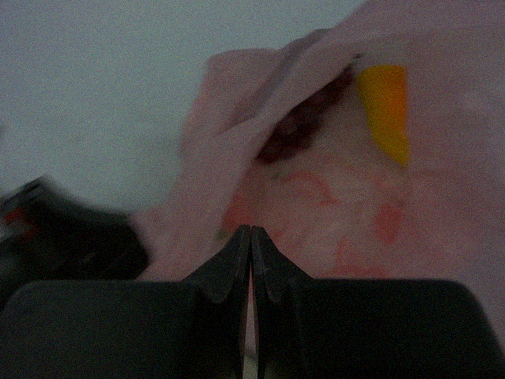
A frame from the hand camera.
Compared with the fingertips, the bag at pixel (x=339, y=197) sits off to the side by 3.5 inches right.
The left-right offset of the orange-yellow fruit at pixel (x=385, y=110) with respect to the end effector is 5.3 inches right.
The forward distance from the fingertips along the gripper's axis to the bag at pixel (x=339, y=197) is 4.5 inches.
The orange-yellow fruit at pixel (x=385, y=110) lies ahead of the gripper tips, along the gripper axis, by 7.1 inches.
